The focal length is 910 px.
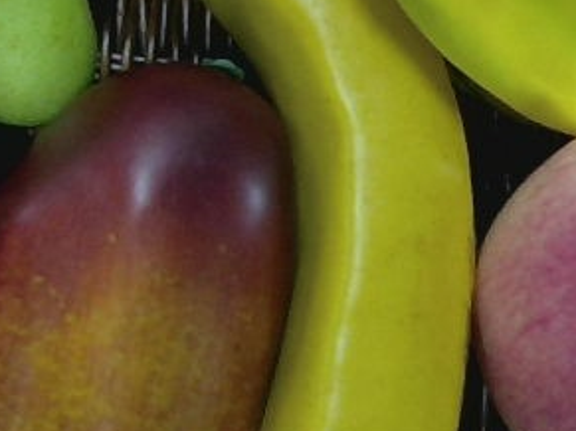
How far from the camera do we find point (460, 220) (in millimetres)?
180

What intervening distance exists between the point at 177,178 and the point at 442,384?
0.063m

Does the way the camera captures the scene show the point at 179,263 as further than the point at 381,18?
No

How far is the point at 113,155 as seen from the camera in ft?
0.546

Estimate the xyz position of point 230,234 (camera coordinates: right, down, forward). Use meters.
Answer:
(-0.010, 0.003, 0.167)

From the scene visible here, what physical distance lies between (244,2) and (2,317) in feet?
0.254

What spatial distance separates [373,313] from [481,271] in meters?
0.029

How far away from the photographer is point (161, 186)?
0.164 metres

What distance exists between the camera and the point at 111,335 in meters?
0.159

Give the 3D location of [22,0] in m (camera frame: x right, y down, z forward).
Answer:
(-0.053, -0.043, 0.183)

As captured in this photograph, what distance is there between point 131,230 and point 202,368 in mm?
27

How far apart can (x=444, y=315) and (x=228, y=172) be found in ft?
0.162

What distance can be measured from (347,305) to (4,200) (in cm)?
6.7

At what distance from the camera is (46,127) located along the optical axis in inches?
7.37

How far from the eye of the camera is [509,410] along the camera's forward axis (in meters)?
0.180

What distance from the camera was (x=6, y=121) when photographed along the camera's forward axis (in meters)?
0.198

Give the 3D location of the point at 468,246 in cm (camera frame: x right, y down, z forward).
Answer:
(3.6, 0.6, 18.2)

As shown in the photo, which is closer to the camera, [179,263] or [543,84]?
[179,263]

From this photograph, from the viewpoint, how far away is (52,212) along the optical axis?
16.5 centimetres

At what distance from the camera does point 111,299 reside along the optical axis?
0.159 meters
